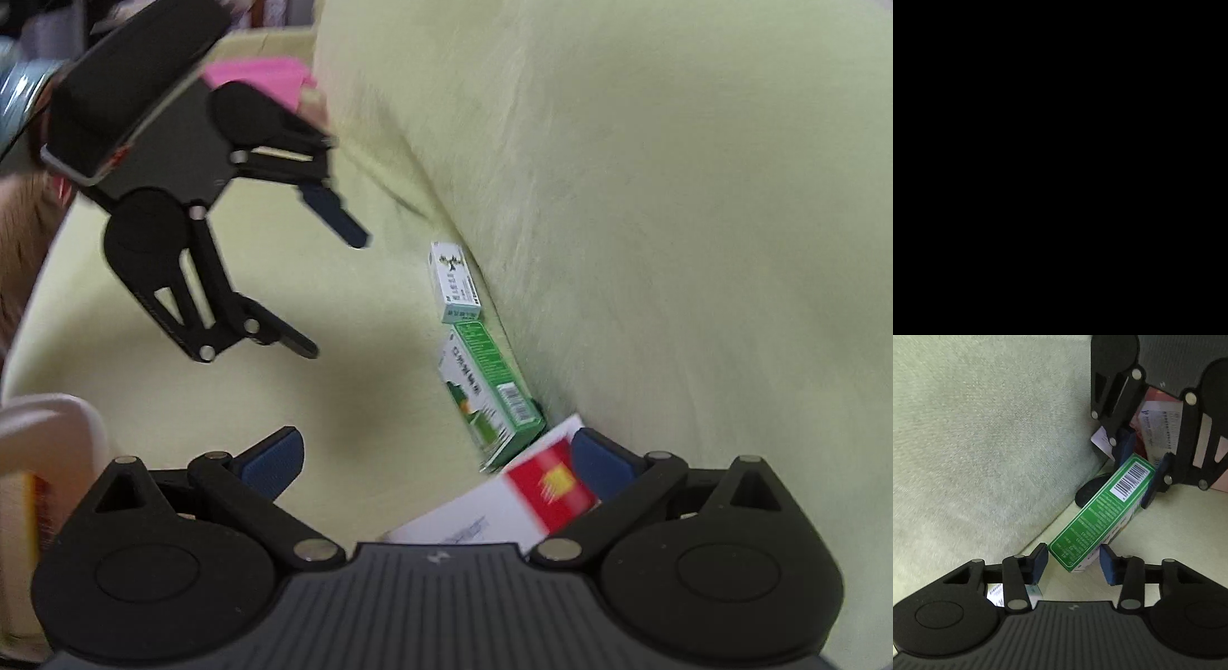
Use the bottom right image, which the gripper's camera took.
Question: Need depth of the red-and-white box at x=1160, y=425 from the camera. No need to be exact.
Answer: about 0.14 m

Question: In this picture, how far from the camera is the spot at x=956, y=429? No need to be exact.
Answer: about 0.11 m

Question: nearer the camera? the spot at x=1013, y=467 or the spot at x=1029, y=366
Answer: the spot at x=1029, y=366

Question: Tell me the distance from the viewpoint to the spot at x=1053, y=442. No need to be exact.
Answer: about 0.17 m

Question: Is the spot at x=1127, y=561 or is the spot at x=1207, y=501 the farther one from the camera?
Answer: the spot at x=1207, y=501

